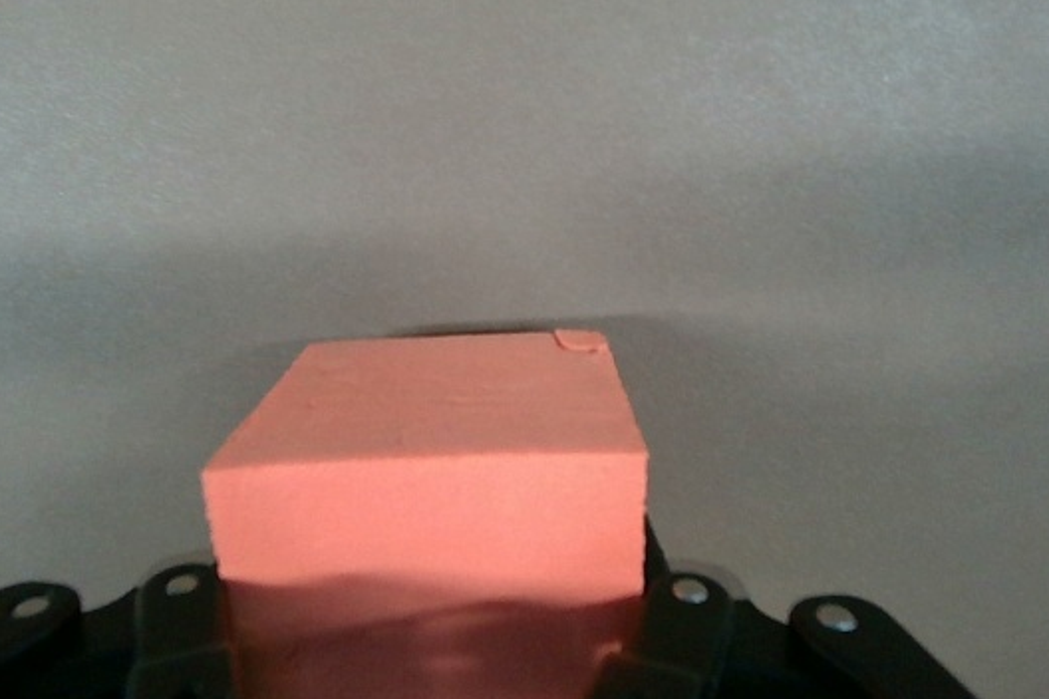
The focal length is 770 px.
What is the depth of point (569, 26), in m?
0.18
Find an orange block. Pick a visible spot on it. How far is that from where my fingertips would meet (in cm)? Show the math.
Where the fingertips would meet: pixel (456, 537), depth ≈ 16.4 cm
Orange block: pixel (426, 505), depth ≈ 10.5 cm
Forward = object depth − fingertip depth = 10.5 − 16.4 = -5.9 cm
Right of the fingertips ≈ 0.0 cm
Down from the fingertips ≈ -2.7 cm
Total distance = √(forward² + right² + down²) = √((-5.9)² + 0.0² + (-2.7)²) = 6.5 cm
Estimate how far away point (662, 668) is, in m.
0.09
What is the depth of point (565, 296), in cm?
18.5
